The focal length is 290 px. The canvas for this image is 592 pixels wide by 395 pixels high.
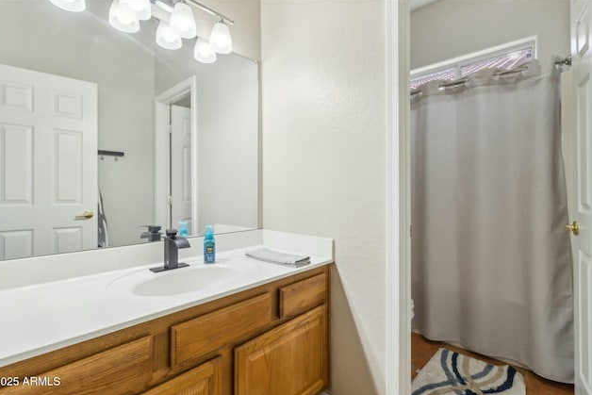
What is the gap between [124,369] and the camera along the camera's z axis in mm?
754

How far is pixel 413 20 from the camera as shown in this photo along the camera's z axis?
2626 millimetres

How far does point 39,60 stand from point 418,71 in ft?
8.60

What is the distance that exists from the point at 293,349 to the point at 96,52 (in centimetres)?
150

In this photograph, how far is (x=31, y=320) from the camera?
2.48 feet

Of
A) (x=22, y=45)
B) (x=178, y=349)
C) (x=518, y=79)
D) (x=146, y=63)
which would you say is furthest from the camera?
(x=518, y=79)

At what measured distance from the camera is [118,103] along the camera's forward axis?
1.27 m

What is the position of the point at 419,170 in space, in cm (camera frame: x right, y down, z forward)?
(94, -21, 224)

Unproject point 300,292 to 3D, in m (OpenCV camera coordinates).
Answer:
(0.02, 0.42, 1.28)

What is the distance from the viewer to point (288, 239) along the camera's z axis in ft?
5.36

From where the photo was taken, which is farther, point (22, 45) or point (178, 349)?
point (22, 45)

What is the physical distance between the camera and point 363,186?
1.35 metres

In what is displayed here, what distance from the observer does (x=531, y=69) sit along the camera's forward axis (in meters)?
1.78

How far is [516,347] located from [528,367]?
0.11m

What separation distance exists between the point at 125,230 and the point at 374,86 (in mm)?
1275

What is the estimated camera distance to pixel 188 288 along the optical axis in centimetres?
125

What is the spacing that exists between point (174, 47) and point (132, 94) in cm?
33

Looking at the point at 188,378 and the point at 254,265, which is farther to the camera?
the point at 254,265

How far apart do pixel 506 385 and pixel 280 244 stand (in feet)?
4.94

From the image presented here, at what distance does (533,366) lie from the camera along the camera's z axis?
176 centimetres

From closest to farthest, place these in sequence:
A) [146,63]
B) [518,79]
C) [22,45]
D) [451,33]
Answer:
[22,45] → [146,63] → [518,79] → [451,33]

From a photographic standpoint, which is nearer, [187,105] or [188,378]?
[188,378]

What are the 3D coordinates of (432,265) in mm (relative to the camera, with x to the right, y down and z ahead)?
(1011, 504, 2169)
